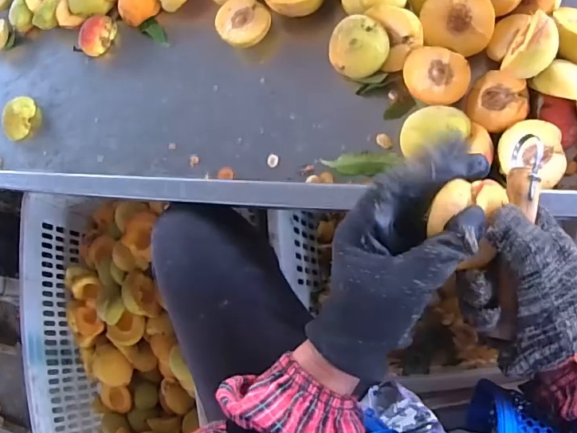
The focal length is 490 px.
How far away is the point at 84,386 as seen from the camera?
0.829m

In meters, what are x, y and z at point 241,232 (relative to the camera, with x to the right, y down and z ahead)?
(-0.048, 0.016, 0.498)

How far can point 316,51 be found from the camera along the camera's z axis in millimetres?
501

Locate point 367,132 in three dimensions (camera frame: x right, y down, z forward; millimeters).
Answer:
(74, -79, 457)

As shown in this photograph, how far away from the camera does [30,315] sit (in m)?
0.733

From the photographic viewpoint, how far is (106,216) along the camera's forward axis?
79.6 centimetres

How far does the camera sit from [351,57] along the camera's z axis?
0.442m

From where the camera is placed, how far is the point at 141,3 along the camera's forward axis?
560mm

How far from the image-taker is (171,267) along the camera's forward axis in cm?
43.9

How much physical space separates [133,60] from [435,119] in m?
0.384

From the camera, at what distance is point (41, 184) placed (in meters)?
0.536

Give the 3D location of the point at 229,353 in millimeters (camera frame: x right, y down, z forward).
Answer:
(-56, 119, 424)

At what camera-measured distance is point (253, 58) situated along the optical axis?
20.36 inches
